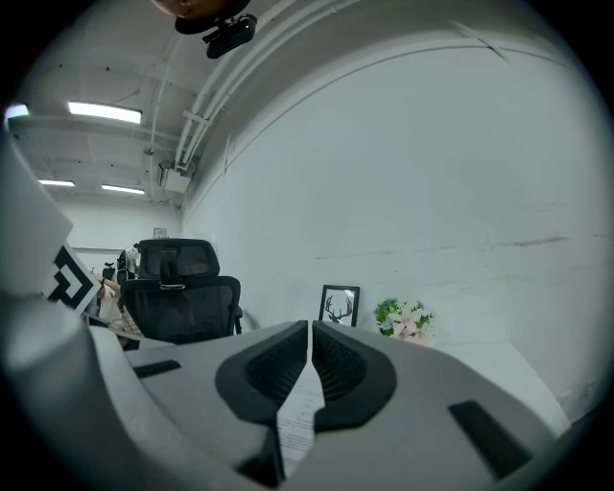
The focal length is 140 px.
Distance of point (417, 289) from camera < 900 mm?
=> yes
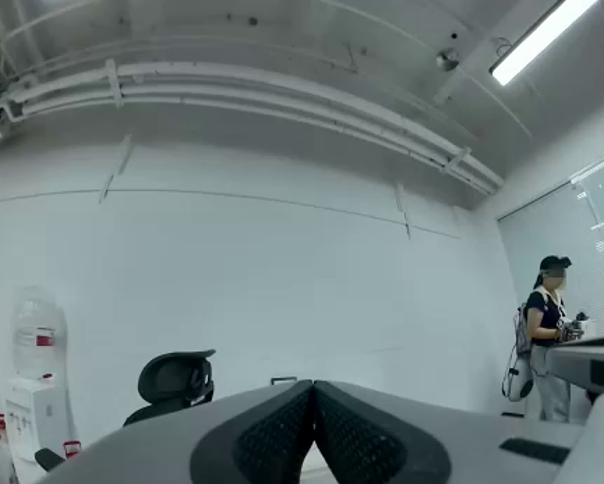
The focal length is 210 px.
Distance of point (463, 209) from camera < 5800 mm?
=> yes
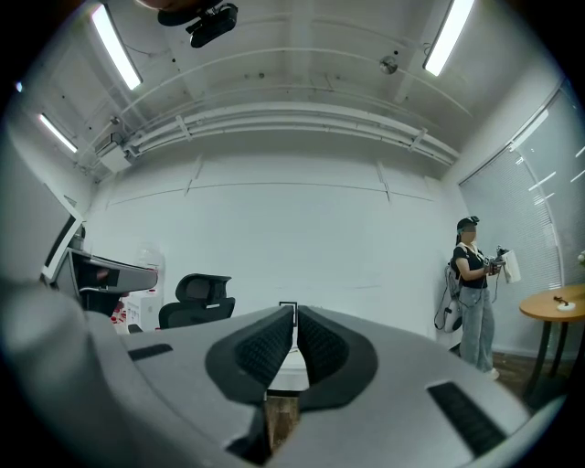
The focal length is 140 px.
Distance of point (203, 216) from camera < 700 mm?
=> no
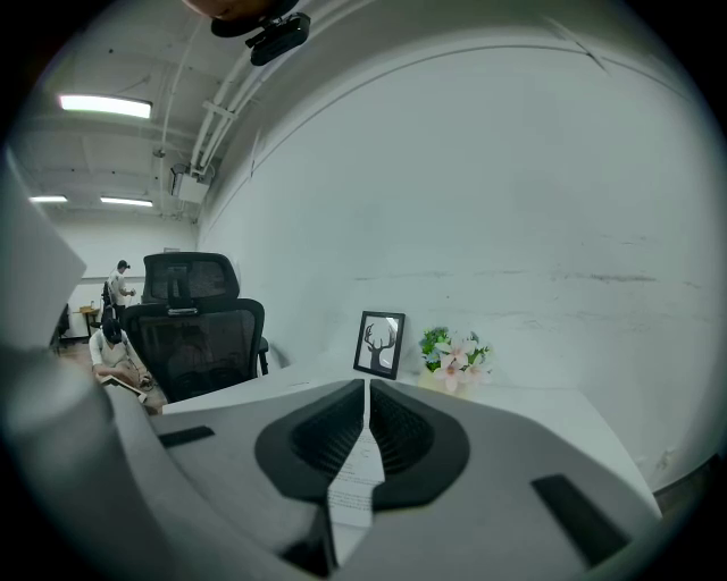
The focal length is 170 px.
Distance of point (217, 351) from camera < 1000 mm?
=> yes
